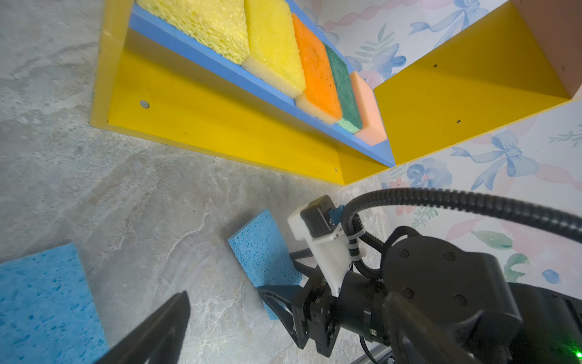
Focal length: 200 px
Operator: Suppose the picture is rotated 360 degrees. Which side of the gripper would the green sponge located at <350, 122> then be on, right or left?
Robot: right
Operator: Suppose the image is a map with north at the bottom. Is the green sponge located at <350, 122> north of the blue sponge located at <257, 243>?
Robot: no
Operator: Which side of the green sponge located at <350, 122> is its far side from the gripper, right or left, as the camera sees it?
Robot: right
